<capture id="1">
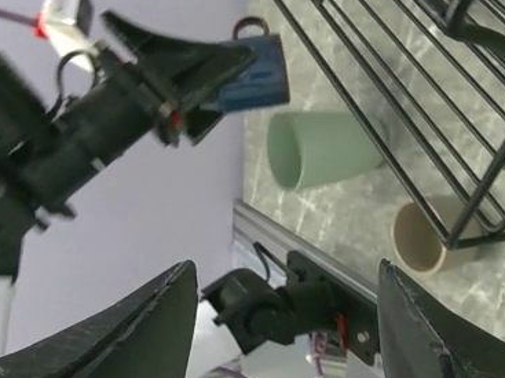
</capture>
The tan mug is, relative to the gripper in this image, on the right.
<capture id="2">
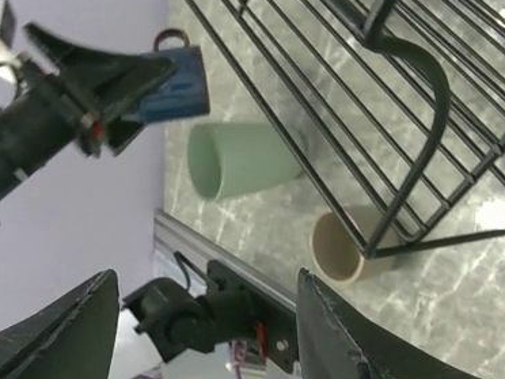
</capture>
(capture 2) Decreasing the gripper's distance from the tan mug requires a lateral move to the right.
